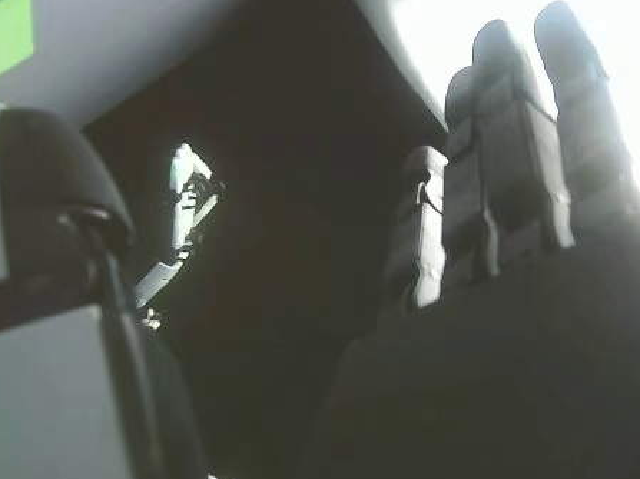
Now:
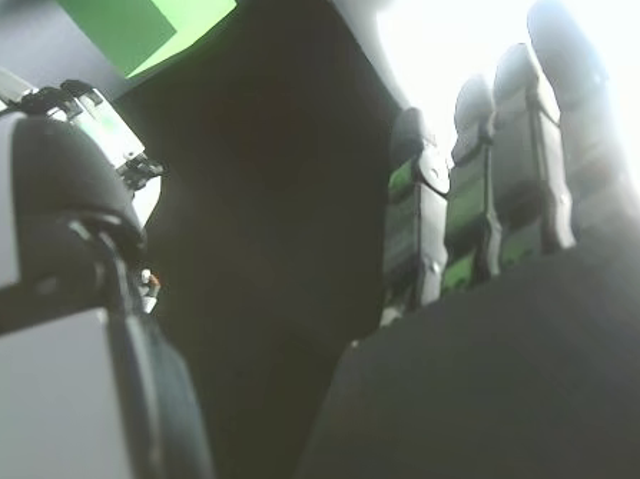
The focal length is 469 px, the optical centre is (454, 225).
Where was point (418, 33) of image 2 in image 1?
[429, 15]
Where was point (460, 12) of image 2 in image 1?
out of view
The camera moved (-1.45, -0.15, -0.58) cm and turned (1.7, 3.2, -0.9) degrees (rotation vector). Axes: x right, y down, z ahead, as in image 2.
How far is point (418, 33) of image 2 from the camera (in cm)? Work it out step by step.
Same point in image 1: (429, 15)
Lens distortion: small
Without the rotation = (429, 15) rotated by (-1.7, -3.2, 0.9) degrees = (406, 30)
Shift in x = 406 - 418 = -12 px
Pixels from centre = 406 - 454 = -48 px
Depth = (focal length * move right - pixels from centre * move ahead) / shift = (469 * (-1.45) - (-48) * (-0.58)) / (-12) = (-680.05 - 27.84) / (-12) = -707.89 / (-12) = 59.0 cm
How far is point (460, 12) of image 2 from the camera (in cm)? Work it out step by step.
Same point in image 1: out of view, so can't triangulate
Estimated depth: about 53.7 cm
